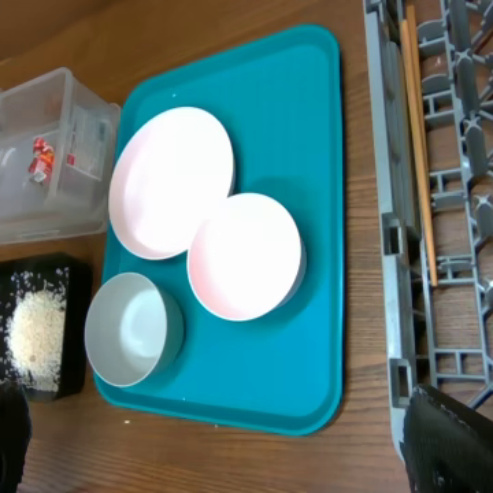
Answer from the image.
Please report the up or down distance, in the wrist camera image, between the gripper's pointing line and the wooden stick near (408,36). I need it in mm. up by 77 millimeters
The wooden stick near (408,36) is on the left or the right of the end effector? right
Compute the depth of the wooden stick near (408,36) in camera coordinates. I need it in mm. 396 millimeters
